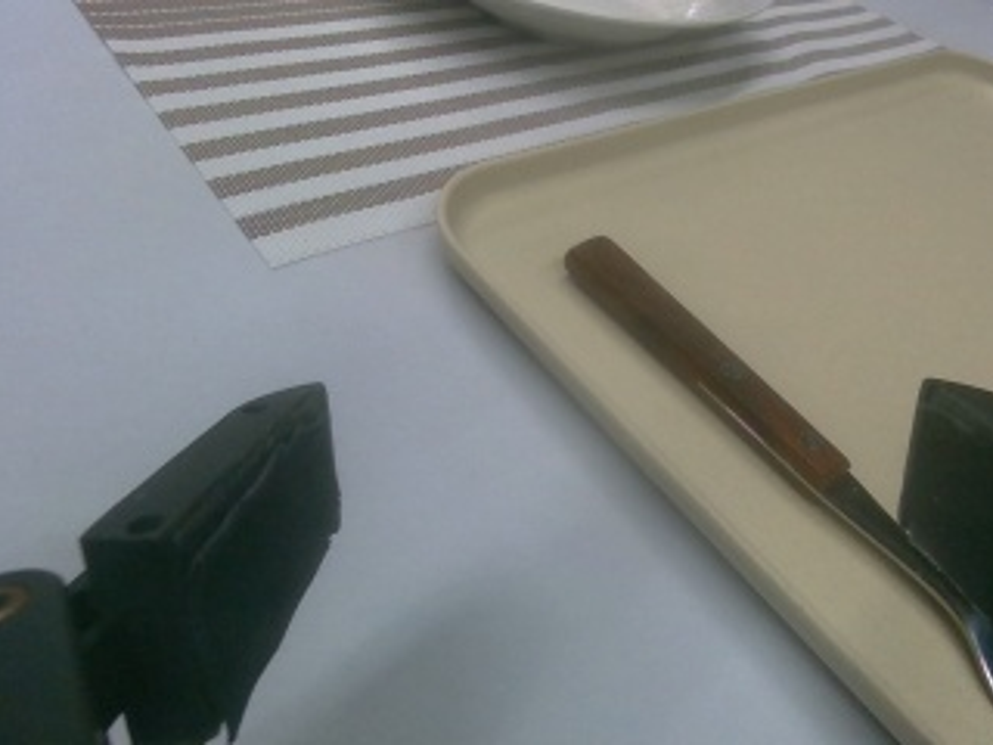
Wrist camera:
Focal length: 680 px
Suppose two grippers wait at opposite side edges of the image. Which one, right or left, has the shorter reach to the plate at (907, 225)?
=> right
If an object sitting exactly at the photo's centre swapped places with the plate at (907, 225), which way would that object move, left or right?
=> right
